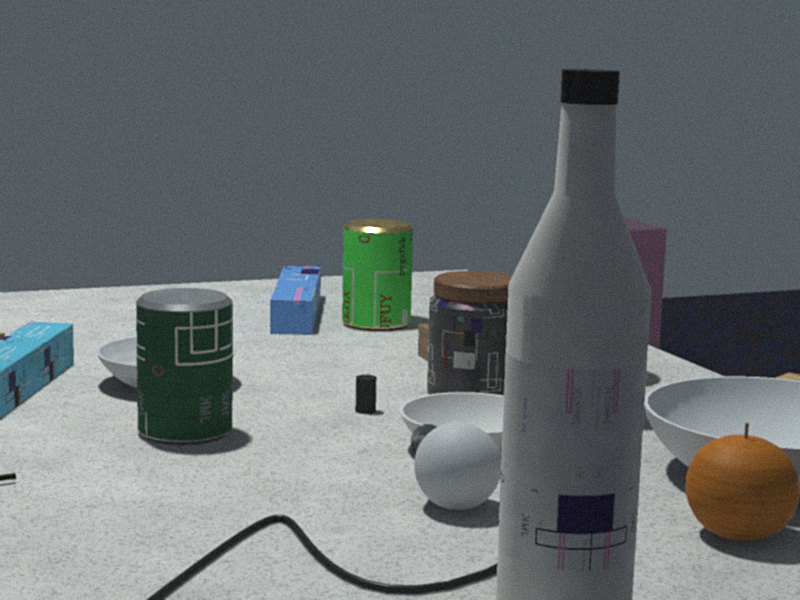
| the can seen at (377, 274) distance to camera | 145.6 cm |
| the jar seen at (468, 332) observed depth | 116.9 cm |
| farther one between the bottle seen at (575, 374) and the box seen at (295, 300) | the box |
| 3D dist the bottle seen at (575, 374) to the jar seen at (468, 332) | 45.0 cm |
| the surface at (689, 543) depth (from camera) | 89.5 cm |
| estimated 3D distance, the box seen at (295, 300) to the surface at (464, 433) | 54.2 cm |
